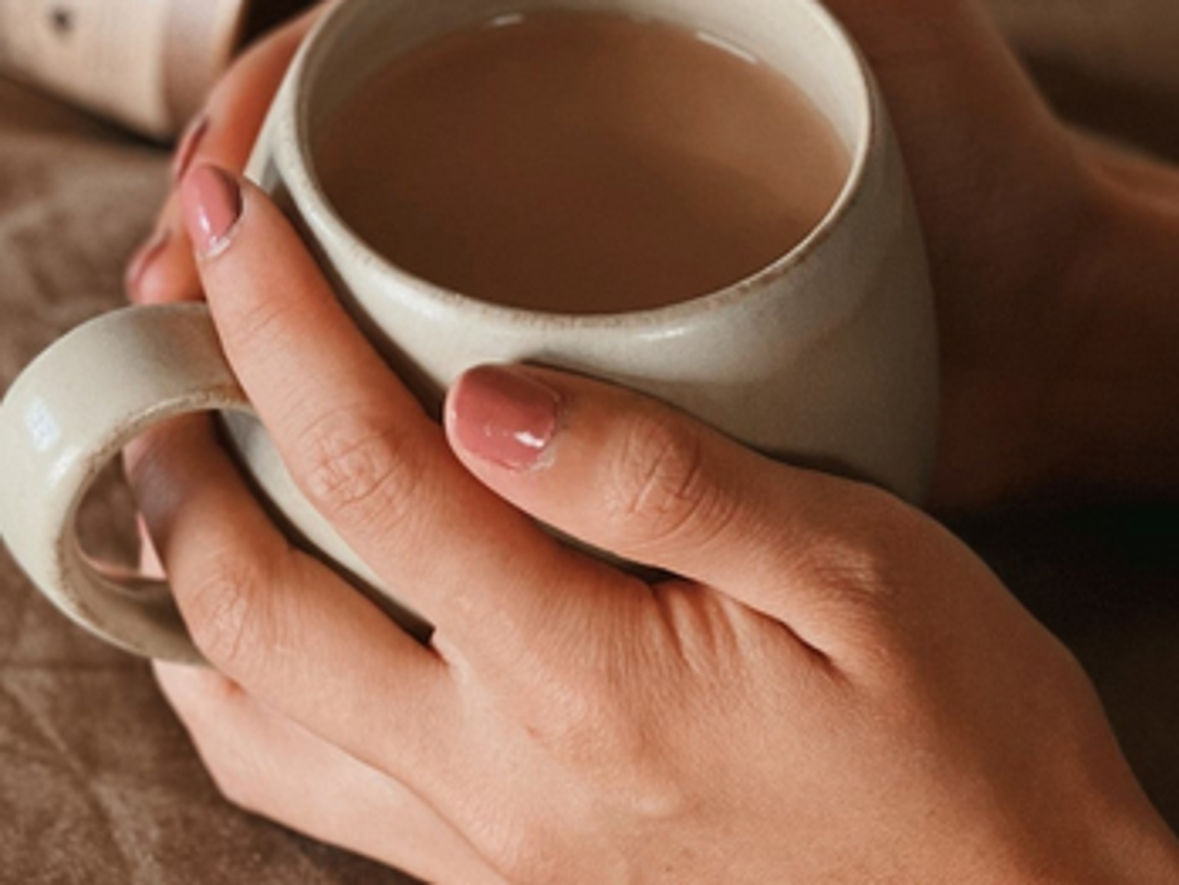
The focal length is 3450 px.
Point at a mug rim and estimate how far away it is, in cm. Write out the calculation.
Location: (505, 309)
Edge pixels: (282, 133), (876, 119)
Span in pixels = √((876 - 282)² + (133 - 119)²) = 594 px
True span ≈ 7.4 cm
Depth = focal length × true span / span in pixels = 3450 × 7.4 / 594 = 43.0 cm
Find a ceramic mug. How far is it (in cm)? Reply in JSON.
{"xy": [694, 356], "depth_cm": 41.1}
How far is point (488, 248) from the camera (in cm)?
44.8
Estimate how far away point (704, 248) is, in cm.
44.5
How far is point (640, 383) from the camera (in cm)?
41.3
